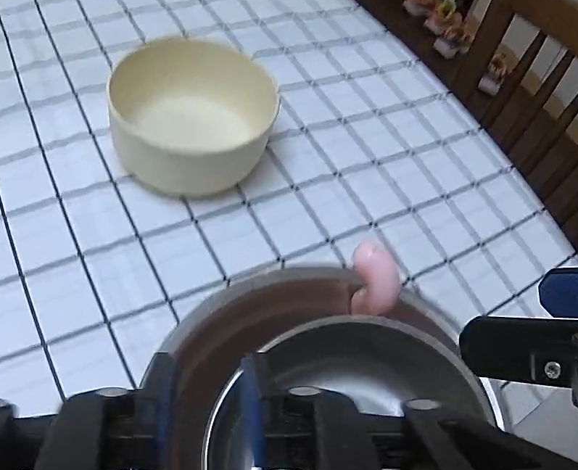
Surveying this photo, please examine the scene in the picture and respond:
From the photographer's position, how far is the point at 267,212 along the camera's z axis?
363mm

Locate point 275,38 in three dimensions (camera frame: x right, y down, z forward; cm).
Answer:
(-0.9, -18.2, 48.0)

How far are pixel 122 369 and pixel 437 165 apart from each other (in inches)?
11.54

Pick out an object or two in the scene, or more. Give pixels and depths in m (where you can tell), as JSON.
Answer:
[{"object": "small steel bowl", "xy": [360, 392]}, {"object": "larger steel bowl", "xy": [215, 334]}, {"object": "cream bowl", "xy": [193, 116], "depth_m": 0.398}]

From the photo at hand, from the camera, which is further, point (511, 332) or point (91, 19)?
point (91, 19)

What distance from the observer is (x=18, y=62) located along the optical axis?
0.390 meters

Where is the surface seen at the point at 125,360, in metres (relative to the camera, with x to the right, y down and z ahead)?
(-0.088, 0.069, 0.282)

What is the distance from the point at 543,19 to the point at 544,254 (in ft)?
1.677

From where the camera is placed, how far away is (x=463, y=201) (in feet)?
1.366

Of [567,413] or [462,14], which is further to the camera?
[462,14]

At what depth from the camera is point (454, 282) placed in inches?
14.52

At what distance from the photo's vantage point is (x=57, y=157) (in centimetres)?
34.7

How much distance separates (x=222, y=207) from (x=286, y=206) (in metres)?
0.045

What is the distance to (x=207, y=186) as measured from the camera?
34.4 cm

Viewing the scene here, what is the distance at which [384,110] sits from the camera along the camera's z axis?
45.5 centimetres

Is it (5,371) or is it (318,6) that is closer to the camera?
(5,371)

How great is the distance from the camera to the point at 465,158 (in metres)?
0.447
